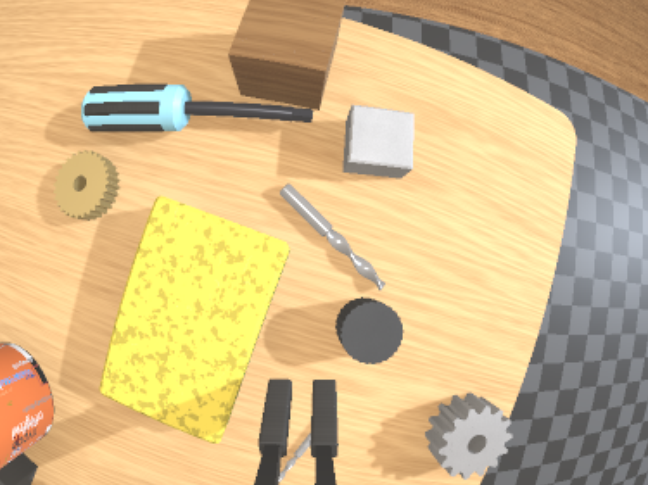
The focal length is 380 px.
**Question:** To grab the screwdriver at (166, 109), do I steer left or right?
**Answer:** left

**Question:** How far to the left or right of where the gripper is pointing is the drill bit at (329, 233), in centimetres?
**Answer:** right: 1.2

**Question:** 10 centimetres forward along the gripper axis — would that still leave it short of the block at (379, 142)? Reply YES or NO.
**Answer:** NO

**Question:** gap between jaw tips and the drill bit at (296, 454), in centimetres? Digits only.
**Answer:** 5.9

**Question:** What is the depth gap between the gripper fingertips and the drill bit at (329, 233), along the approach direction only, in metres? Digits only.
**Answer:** 0.054

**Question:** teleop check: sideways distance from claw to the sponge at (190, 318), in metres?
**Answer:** left: 0.050

